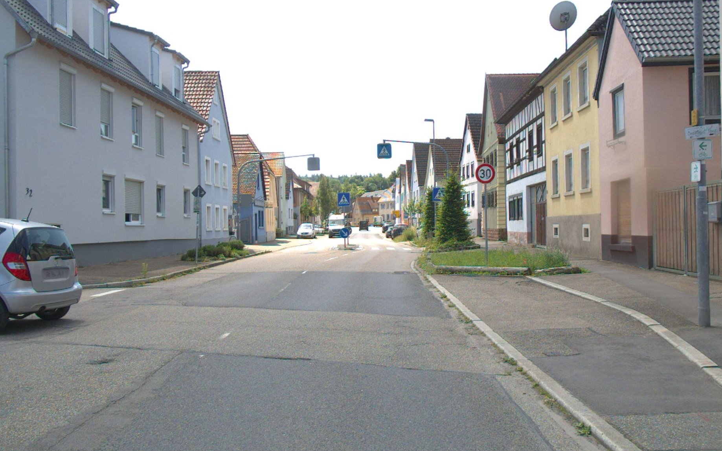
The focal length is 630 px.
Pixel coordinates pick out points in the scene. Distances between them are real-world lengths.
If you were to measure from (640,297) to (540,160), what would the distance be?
751 inches

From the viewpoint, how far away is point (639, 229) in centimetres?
1715

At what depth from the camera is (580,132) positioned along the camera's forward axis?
2308 centimetres

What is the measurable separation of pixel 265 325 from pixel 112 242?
15753 mm

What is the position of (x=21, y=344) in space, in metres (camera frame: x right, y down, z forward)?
(-4.31, 1.44, 8.15)

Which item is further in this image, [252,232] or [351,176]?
[252,232]

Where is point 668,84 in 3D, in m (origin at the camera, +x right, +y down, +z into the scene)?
(8.11, -3.55, 16.58)

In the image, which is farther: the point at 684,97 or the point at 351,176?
the point at 351,176

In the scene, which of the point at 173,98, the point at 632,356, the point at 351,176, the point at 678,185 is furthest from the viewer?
the point at 351,176

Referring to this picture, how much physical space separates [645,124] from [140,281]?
13917mm

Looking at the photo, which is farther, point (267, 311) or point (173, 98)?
point (173, 98)

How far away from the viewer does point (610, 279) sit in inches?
556

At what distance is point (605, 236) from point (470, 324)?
1191 centimetres

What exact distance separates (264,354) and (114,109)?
1871 centimetres

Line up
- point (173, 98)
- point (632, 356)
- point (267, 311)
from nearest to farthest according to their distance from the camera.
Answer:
point (632, 356) < point (267, 311) < point (173, 98)

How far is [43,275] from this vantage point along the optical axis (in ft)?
29.6

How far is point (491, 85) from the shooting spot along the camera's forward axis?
45.0 meters

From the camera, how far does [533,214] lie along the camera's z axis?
32106mm

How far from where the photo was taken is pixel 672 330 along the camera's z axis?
8153 millimetres

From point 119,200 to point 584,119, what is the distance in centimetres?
1730

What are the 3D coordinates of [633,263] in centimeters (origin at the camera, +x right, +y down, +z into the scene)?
(764, 103, 1771)

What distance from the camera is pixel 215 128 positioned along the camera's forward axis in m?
38.0

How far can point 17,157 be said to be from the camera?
1769 cm
